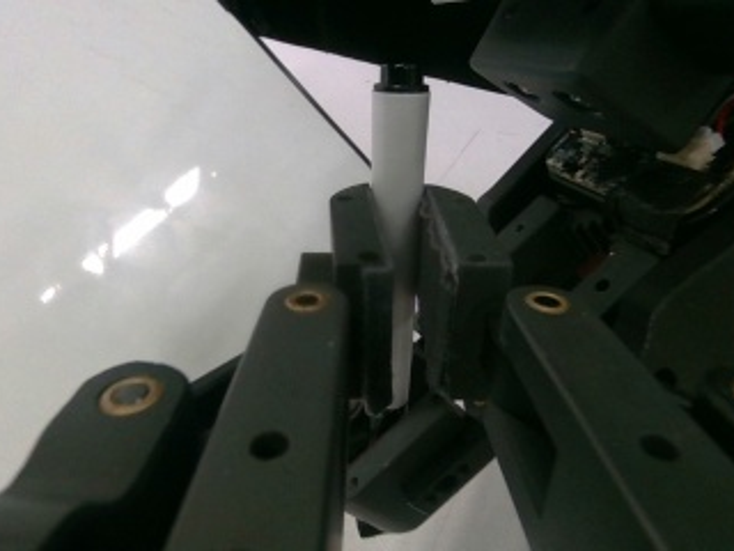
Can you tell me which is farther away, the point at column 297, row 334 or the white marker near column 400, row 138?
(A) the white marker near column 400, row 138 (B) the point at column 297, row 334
(A)
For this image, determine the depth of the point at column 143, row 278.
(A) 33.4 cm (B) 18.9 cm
(B)
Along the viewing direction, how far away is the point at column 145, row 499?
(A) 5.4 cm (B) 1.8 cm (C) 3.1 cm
(A)
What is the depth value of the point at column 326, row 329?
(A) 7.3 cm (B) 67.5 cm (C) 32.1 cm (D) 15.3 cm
(A)
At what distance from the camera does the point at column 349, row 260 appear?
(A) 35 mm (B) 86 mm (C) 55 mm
(B)
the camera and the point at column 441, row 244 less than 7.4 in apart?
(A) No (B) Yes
(B)
